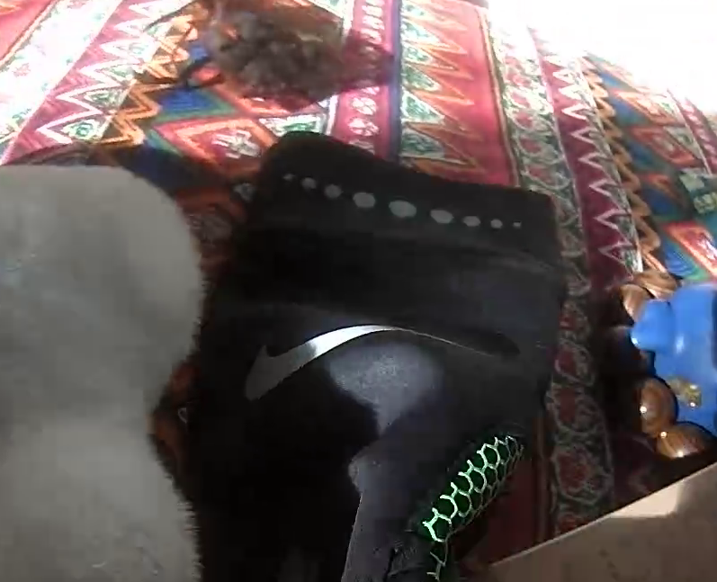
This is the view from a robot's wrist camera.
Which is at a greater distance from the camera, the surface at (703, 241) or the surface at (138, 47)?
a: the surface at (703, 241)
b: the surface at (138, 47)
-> a
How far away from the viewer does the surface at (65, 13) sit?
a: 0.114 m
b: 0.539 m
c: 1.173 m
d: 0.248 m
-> d
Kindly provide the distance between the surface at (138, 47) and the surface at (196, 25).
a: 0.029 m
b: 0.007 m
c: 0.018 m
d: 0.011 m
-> a
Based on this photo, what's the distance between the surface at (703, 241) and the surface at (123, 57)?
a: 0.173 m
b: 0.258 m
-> b
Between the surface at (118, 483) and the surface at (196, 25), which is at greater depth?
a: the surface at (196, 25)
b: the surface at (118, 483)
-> a
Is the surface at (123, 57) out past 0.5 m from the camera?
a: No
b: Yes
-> a
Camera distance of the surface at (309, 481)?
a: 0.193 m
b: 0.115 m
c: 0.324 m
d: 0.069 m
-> b
